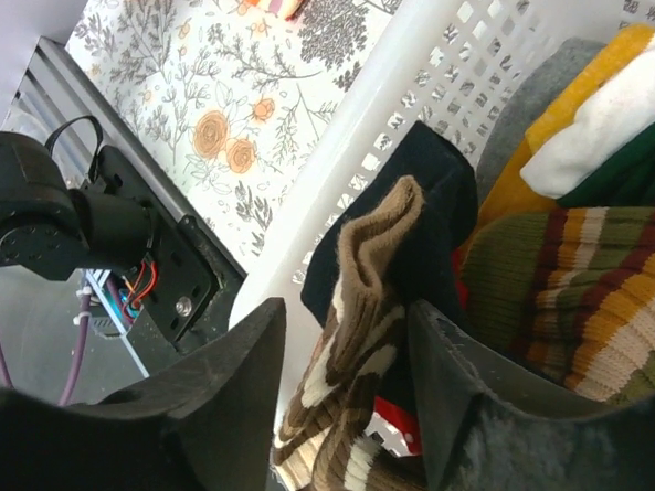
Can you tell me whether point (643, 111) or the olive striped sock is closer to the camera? olive striped sock
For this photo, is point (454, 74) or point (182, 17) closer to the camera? point (454, 74)
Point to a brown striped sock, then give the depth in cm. (362, 280), 12.6 centimeters
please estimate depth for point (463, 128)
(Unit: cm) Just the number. 23.0
